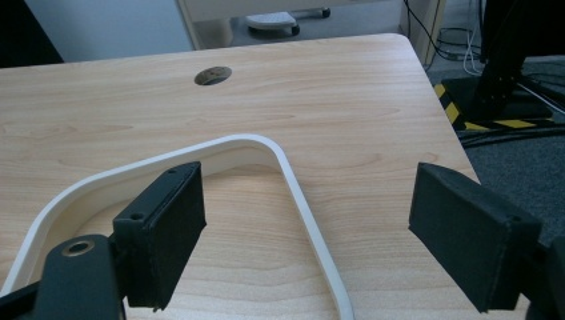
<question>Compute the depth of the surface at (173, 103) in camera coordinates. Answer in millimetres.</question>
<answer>334</answer>
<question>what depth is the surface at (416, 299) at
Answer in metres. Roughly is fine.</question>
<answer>0.15</answer>
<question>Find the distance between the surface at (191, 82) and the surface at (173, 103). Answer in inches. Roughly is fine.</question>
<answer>2</answer>
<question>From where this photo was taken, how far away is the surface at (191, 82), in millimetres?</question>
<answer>366</answer>
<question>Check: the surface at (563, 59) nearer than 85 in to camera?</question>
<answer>yes</answer>
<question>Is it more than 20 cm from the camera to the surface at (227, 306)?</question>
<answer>no</answer>
